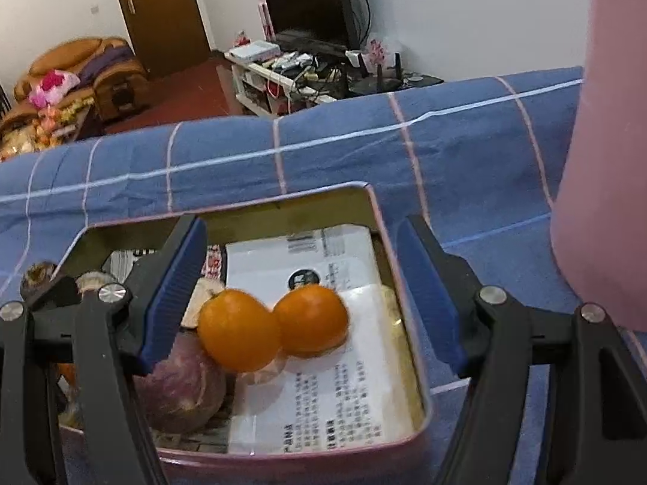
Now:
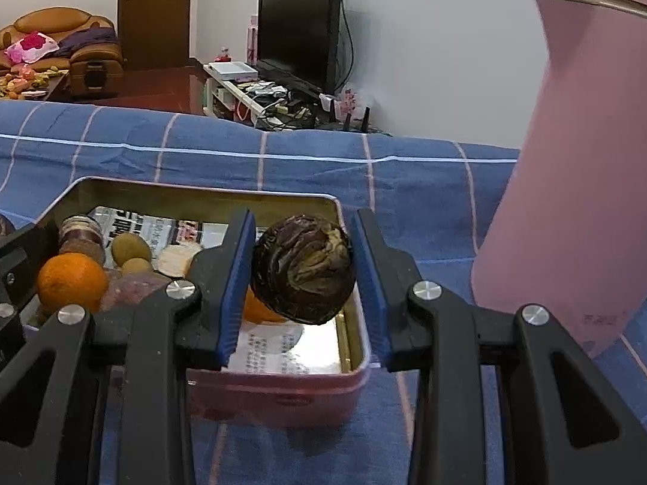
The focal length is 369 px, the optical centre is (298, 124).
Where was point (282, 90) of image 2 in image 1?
[308, 58]
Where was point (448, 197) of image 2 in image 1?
[504, 147]
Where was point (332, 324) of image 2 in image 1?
[390, 346]
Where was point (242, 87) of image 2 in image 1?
[268, 65]
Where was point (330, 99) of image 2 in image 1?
[357, 54]
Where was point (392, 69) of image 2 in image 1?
[411, 8]
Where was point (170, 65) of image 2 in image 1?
[193, 62]
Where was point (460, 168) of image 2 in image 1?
[511, 108]
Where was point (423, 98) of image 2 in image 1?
[450, 30]
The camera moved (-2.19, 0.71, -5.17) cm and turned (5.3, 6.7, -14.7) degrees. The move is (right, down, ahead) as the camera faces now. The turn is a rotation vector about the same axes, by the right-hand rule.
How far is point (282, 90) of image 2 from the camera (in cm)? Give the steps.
Same point in image 1: (308, 58)
Lens distortion: small
Without the rotation = (308, 58) rotated by (-5.3, -6.7, 14.7) degrees = (277, 92)
Shift in x = 277 - 282 = -5 px, too small to triangulate
Depth ≈ 179.0 cm
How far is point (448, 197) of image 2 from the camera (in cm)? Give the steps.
Same point in image 1: (504, 147)
Lens distortion: too large to triangulate
Depth ≈ 28.5 cm
